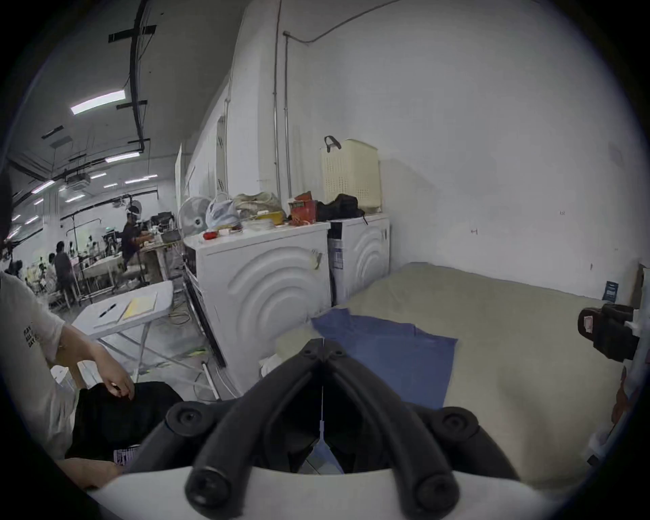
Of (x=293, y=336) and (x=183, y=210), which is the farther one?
(x=183, y=210)

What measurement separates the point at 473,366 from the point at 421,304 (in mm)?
373

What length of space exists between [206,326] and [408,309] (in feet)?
2.508

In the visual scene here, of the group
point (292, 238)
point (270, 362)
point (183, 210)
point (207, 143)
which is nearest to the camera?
point (270, 362)

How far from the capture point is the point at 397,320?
63.9 centimetres

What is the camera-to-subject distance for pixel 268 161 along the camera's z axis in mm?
1472

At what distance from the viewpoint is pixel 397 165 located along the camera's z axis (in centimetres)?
124.8

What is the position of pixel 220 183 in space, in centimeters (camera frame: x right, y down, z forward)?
(-135.0, -99.3, 212.2)

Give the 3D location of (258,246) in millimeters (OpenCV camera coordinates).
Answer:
(-222, -47, 607)

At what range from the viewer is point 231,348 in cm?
57.2

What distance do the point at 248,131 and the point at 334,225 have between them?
4.543 feet

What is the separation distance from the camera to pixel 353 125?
1.387m

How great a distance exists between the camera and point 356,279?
1063 mm

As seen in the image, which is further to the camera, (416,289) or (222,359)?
(416,289)

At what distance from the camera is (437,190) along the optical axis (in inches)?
43.22

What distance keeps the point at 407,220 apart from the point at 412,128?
70.0cm

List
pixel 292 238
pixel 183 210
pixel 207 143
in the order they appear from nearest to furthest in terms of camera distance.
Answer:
pixel 292 238
pixel 183 210
pixel 207 143

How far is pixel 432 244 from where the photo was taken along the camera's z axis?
122.7cm

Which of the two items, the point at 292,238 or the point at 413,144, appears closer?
the point at 292,238

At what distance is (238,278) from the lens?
0.572m

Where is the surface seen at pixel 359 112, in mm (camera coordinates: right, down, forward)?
(289, -1266, 1307)

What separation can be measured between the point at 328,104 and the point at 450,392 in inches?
86.73

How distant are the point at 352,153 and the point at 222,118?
2.115 m
